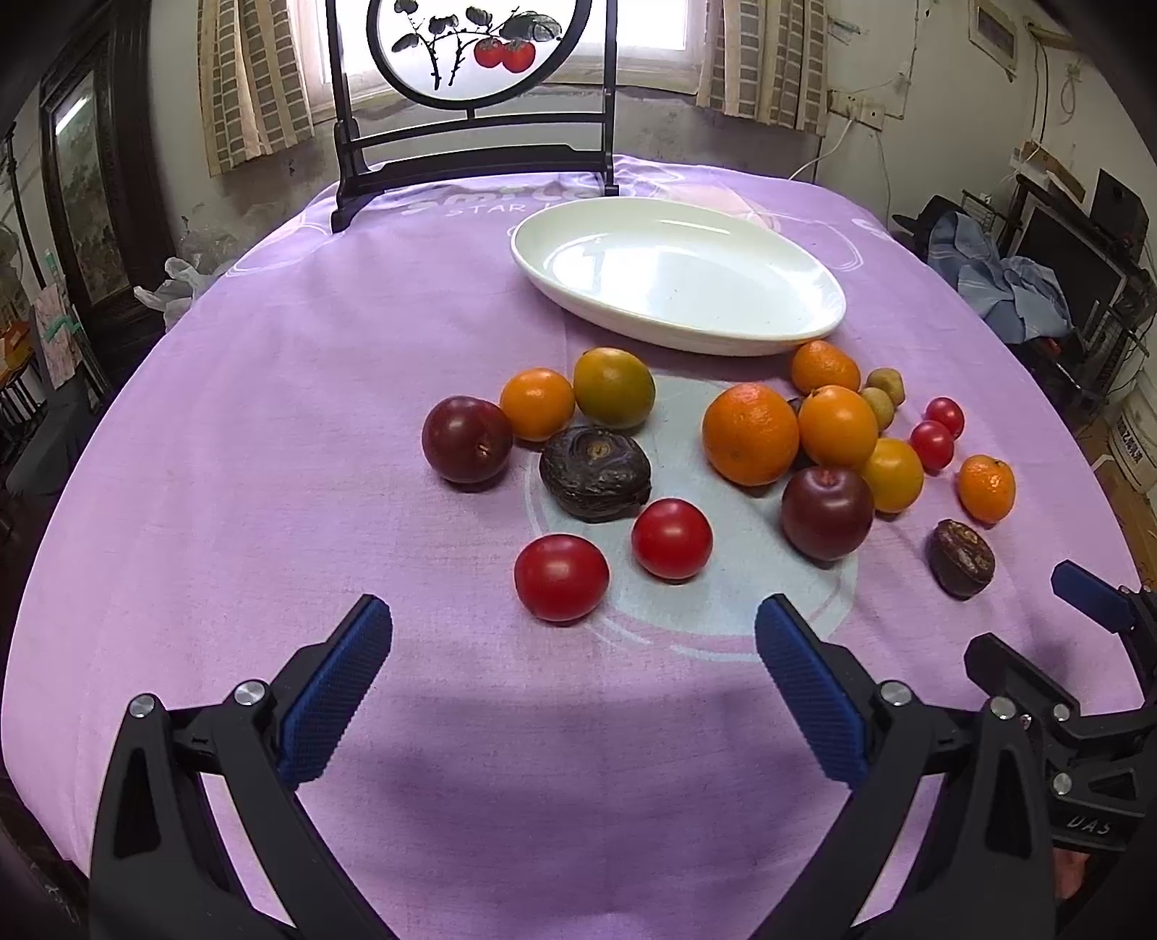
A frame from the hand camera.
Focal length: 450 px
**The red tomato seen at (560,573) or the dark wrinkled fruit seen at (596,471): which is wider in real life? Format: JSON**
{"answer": "dark wrinkled fruit"}

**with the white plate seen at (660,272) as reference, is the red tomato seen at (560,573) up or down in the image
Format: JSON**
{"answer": "down"}

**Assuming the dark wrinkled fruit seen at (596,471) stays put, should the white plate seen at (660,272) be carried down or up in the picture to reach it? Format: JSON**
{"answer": "down"}

